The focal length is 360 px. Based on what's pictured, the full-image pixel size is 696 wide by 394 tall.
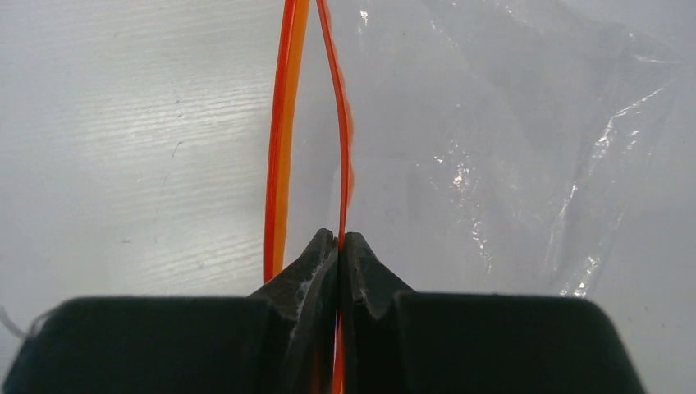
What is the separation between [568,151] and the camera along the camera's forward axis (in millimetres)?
285

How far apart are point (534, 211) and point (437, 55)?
149 mm

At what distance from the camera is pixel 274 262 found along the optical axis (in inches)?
9.98

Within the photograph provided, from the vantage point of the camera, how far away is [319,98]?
24.0 cm

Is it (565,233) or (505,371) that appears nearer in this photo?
(505,371)

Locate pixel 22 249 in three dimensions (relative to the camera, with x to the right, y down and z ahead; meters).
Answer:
(-0.203, 0.034, 0.220)

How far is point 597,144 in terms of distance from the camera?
0.290 meters

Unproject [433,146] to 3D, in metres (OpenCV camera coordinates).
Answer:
(0.065, -0.036, 0.262)

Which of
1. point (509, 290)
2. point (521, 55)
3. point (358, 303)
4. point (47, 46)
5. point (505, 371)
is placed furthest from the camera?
point (509, 290)

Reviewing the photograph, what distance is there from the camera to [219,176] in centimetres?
23.6

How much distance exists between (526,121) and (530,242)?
0.100 meters

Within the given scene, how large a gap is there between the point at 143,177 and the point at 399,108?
17.8 cm

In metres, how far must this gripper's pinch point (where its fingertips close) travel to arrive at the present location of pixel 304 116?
0.118

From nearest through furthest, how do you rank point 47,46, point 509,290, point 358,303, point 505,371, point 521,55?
point 505,371, point 358,303, point 47,46, point 521,55, point 509,290

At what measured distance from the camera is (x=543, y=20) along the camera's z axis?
0.858 ft

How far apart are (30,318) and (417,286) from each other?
26.7 centimetres

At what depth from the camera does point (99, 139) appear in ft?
0.714

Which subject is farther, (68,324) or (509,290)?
(509,290)

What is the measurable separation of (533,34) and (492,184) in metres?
0.115

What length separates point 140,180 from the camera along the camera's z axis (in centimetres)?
22.7

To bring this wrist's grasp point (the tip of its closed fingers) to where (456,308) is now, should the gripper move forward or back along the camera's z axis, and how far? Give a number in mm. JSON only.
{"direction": "back", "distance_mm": 116}

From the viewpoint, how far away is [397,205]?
0.869 feet

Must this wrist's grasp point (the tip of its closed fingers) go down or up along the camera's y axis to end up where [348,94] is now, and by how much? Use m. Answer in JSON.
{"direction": "up", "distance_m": 0.087}

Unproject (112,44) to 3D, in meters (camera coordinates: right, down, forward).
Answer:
(-0.140, -0.091, 0.210)

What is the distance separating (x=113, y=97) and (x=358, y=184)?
165 mm

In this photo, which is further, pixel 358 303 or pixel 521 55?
pixel 521 55

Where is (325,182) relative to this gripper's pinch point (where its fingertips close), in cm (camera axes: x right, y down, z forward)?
(-1.2, -2.7, 10.1)
